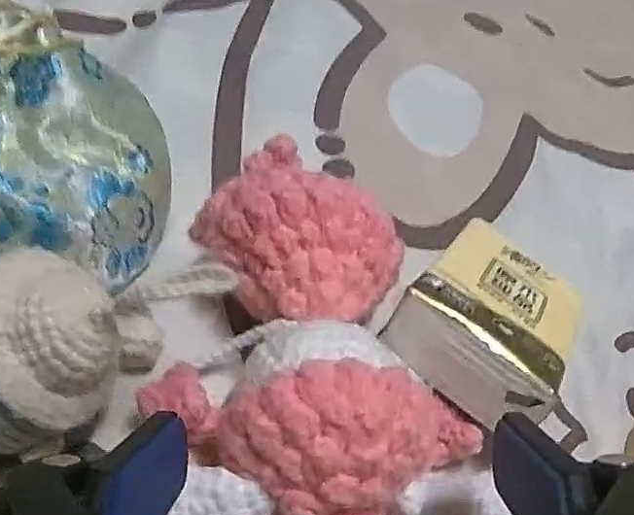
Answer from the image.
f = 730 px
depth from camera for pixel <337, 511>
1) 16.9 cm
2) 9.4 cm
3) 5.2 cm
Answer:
1
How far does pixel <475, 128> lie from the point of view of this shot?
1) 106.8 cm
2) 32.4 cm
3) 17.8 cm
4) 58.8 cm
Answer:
2
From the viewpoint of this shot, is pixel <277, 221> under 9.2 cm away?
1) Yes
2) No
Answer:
2
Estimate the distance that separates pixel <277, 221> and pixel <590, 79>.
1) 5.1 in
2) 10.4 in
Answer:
2
